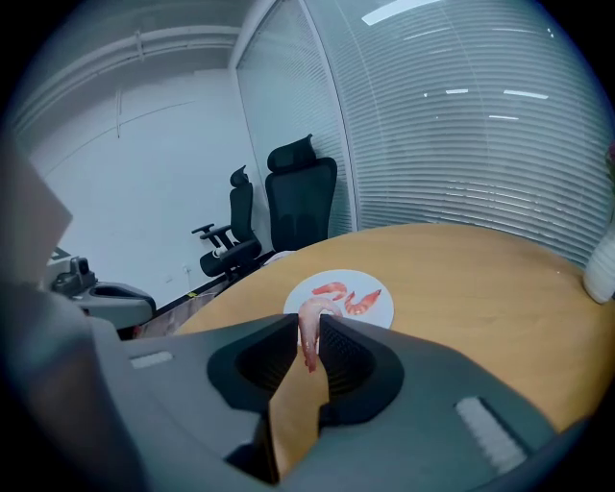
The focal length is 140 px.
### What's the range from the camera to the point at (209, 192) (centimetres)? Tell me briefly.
Maybe 128.0 cm.

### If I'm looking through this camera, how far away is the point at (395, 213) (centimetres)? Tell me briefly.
Around 55.9 cm.

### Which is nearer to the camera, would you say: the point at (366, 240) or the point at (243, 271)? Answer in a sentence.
The point at (366, 240) is nearer.

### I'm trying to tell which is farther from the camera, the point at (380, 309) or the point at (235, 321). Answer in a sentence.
It's the point at (235, 321).

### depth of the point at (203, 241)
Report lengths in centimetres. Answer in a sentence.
The depth is 135.2 cm.

